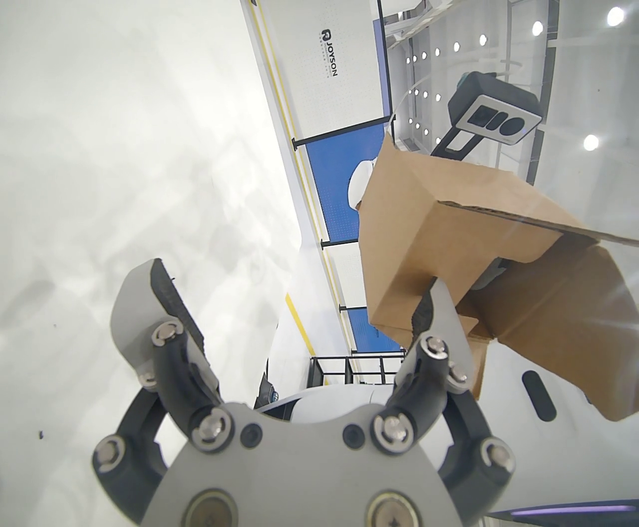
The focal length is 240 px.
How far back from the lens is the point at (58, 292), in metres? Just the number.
0.143
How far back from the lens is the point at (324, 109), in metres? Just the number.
2.594
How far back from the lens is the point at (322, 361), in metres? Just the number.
2.713
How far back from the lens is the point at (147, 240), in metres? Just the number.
0.214
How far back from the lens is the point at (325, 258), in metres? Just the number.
3.846
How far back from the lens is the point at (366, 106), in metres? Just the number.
2.495
